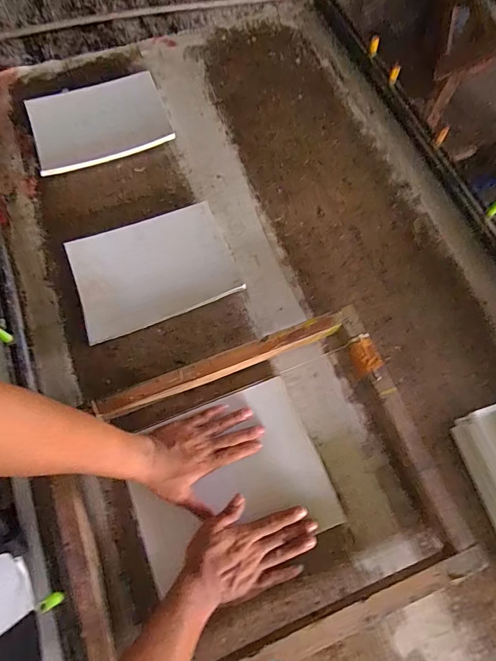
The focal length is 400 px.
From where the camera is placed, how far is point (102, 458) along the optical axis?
46.6 centimetres

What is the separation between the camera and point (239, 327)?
2.223ft

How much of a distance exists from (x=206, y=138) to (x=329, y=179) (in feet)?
0.86

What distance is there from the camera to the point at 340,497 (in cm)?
57.2

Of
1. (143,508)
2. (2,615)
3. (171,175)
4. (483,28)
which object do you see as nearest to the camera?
(2,615)

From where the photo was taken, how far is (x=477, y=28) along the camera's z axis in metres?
1.03

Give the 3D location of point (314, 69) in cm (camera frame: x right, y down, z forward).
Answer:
(14.9, -57.3, 87.6)

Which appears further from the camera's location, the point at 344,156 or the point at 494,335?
the point at 344,156

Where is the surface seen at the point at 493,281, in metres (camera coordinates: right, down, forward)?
(0.428, -0.084, 0.678)

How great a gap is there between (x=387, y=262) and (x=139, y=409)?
49.6cm

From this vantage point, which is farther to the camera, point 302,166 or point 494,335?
point 302,166

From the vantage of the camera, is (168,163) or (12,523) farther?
(168,163)

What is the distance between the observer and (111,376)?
0.65 meters

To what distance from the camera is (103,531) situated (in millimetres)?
547

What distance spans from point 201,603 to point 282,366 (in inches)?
13.23

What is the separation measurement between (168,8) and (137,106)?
2.945 ft

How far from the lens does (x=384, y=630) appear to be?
51.2 cm

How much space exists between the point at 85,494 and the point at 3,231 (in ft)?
1.63

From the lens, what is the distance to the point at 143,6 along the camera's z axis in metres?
1.40

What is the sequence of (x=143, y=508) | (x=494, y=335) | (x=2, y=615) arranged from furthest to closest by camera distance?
(x=494, y=335) > (x=143, y=508) > (x=2, y=615)

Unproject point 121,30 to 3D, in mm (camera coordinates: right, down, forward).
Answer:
(-453, -1076, 1453)

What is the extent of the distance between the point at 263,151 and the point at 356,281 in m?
0.34

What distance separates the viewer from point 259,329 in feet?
2.23
